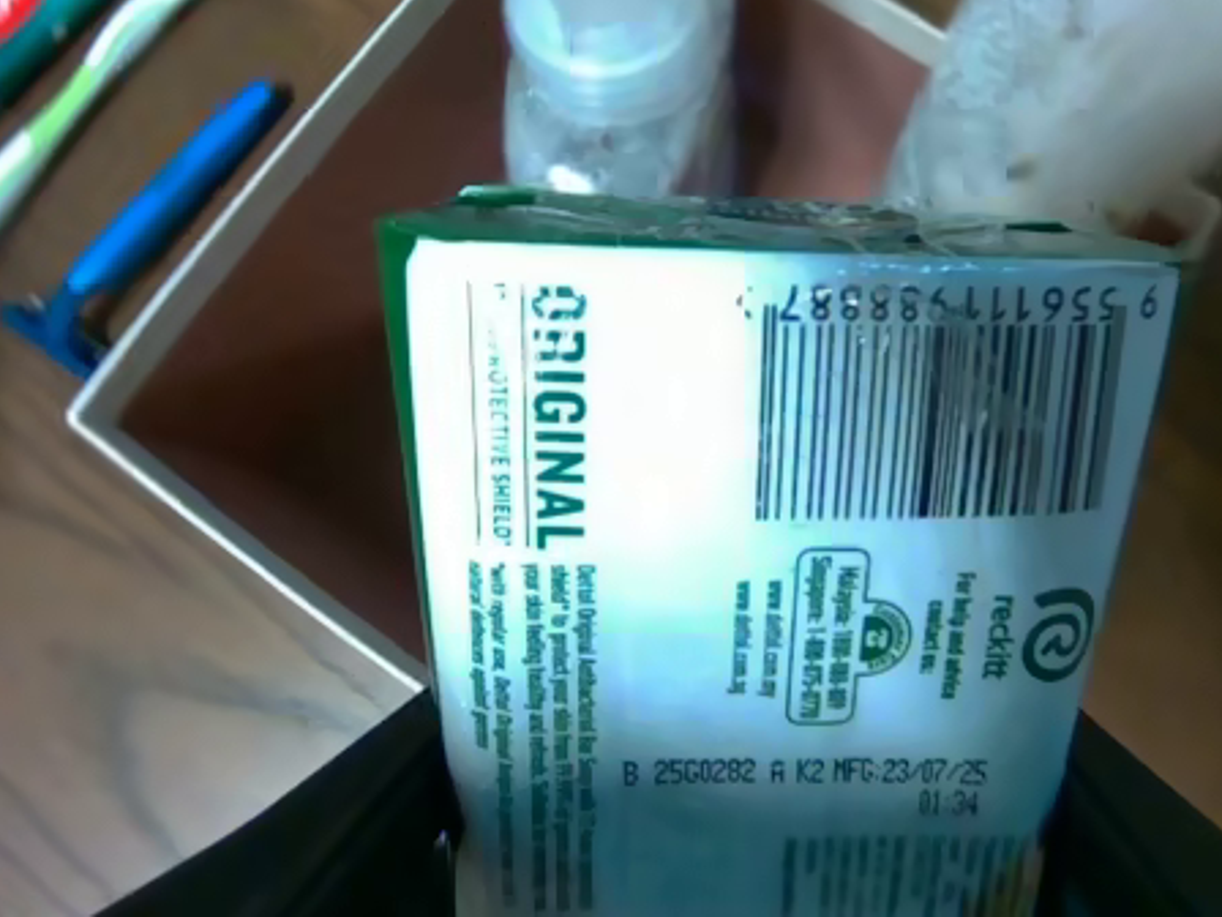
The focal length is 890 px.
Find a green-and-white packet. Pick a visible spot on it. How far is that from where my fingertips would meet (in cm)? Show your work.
Where the fingertips would meet: at (734, 747), depth ≈ 9.5 cm
Green-and-white packet: at (773, 481), depth ≈ 6.2 cm
Ahead = object depth - fingertip depth = 6.2 - 9.5 = -3.3 cm
Right of the fingertips ≈ 0.3 cm
Down from the fingertips ≈ -3.1 cm
Total distance = sqrt(ahead^2 + right^2 + down^2) = sqrt((-3.3)^2 + 0.3^2 + (-3.1)^2) = 4.5 cm
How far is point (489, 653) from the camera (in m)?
0.065
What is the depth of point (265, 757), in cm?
26.7
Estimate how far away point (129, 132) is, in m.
0.304
